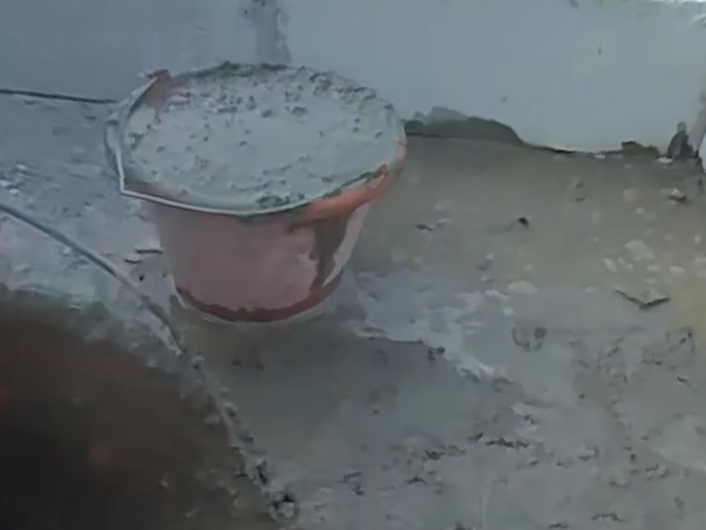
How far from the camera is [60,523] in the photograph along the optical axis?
0.366m

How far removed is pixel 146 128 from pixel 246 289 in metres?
0.160

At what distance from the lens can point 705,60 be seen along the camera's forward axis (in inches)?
34.48

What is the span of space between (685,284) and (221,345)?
0.466 metres

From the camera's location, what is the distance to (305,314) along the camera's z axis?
66.3cm

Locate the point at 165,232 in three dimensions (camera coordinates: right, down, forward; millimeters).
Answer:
(-167, -29, 651)

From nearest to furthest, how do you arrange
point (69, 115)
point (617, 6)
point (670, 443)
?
point (670, 443) → point (617, 6) → point (69, 115)

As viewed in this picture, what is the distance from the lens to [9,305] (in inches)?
10.03

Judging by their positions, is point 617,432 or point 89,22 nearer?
point 617,432

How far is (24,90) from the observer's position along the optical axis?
975 mm

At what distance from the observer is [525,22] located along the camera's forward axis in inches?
34.65

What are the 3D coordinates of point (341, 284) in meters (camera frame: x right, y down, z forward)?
(-0.011, 0.019, 0.704)

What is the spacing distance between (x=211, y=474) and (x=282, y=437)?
0.224 meters

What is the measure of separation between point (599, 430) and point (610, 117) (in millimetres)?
507

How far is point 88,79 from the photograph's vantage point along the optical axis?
37.80 inches

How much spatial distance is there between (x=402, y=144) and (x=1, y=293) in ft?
1.350

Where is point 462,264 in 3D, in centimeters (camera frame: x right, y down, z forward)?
(11.2, -0.1, 74.4)

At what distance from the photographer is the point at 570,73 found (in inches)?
35.53

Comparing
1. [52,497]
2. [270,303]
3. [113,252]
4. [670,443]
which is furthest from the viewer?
[113,252]

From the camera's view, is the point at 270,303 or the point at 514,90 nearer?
the point at 270,303

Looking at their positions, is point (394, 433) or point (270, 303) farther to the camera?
point (270, 303)

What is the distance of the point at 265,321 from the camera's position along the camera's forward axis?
652 millimetres

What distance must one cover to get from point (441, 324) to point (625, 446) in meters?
0.188
